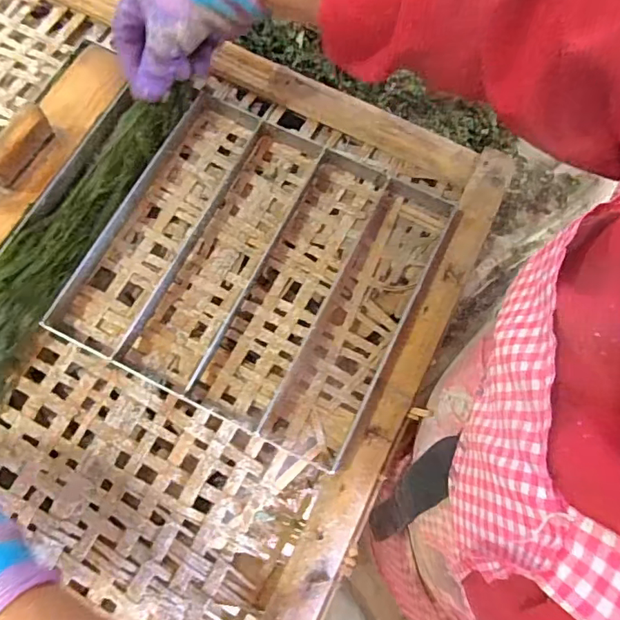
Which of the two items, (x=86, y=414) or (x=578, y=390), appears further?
(x=86, y=414)

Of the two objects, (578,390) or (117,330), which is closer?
(578,390)

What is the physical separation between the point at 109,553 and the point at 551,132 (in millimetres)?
402

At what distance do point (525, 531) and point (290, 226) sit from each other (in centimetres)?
29.1

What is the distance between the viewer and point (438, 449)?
318 mm

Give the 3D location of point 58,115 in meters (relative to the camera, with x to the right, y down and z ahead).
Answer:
(-0.210, -0.162, 0.408)

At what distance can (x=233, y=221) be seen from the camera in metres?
0.413

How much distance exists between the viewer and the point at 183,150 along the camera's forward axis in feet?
1.420

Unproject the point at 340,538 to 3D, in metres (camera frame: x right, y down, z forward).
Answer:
(0.022, 0.167, 0.347)

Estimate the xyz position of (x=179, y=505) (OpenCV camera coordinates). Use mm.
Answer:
(-95, 142, 346)

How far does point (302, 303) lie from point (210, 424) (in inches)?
4.73

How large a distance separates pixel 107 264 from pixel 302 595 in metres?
0.294

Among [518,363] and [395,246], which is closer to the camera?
[518,363]

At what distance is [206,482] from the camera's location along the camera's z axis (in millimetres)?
351

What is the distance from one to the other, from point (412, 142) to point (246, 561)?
1.218 ft

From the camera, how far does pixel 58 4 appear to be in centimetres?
47.4

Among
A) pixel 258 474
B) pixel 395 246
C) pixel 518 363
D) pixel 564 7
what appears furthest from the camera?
pixel 395 246

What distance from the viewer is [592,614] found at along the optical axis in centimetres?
15.0

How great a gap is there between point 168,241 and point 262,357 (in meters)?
0.128

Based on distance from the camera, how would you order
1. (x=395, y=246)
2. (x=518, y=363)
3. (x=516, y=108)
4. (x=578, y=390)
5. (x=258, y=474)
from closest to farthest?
(x=578, y=390), (x=518, y=363), (x=516, y=108), (x=258, y=474), (x=395, y=246)

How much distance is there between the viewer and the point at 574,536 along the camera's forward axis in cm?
17.0

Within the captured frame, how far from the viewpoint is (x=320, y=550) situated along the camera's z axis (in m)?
0.343

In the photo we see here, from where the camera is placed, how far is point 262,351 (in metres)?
0.382
